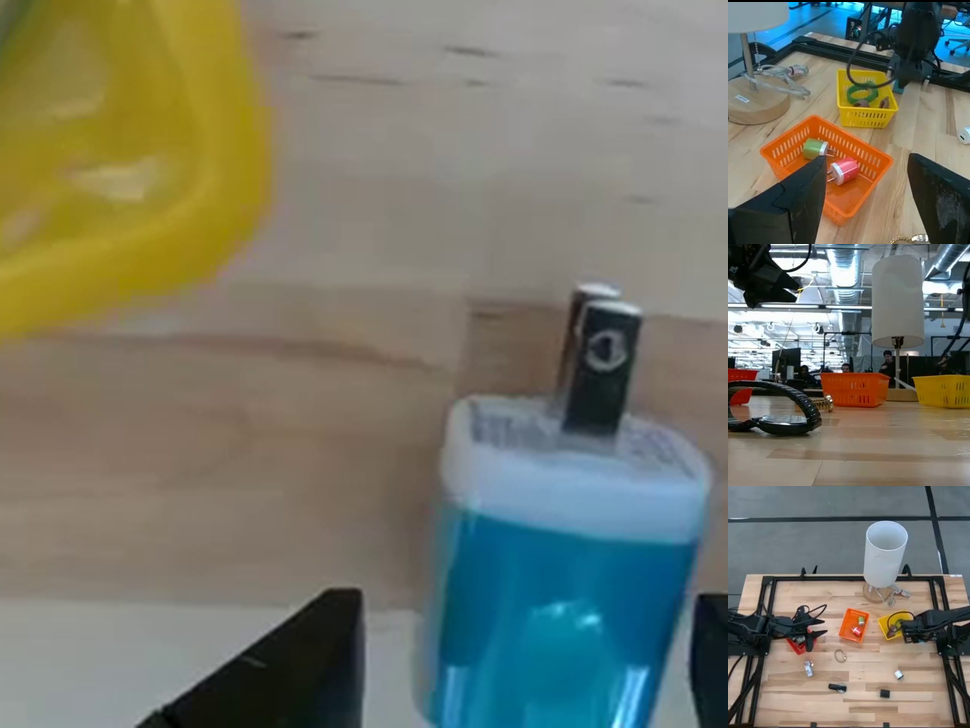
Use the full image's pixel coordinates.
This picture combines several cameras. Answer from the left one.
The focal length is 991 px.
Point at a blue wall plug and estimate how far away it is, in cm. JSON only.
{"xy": [564, 619], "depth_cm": 10.1}
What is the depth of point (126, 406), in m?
0.12
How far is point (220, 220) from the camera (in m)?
0.06
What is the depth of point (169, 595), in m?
0.13
